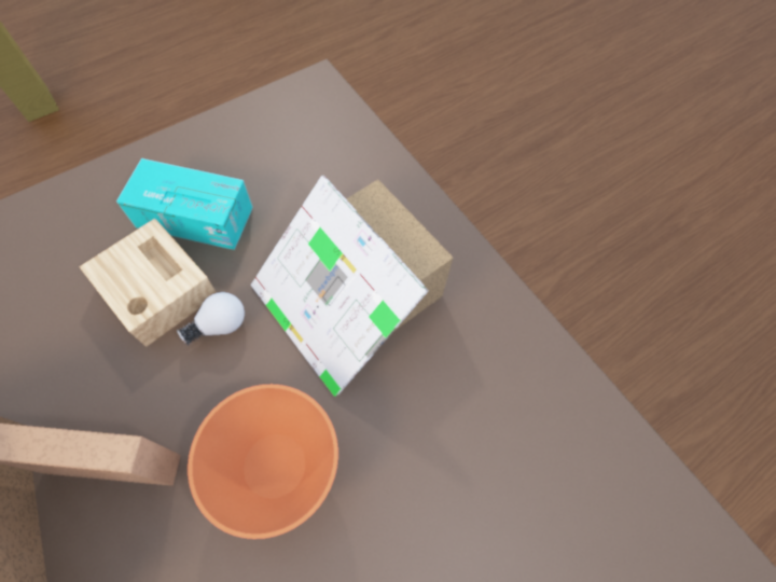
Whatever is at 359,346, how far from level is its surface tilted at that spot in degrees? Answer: 45
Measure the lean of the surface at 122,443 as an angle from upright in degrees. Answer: 90
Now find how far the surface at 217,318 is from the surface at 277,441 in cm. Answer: 11
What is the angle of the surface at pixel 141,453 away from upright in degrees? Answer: 1
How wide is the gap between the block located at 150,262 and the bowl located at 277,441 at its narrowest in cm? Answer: 11
